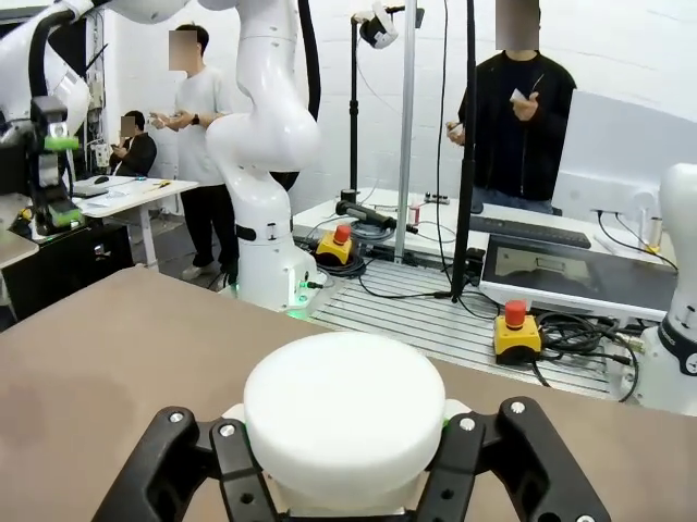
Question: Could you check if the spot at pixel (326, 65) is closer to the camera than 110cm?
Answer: No

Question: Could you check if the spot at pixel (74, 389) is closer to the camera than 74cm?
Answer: Yes

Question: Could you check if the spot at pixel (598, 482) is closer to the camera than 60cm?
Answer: Yes

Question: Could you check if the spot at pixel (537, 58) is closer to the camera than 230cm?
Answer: Yes

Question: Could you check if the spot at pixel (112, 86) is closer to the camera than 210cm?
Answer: No

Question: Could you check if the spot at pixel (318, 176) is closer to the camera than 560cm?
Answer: Yes

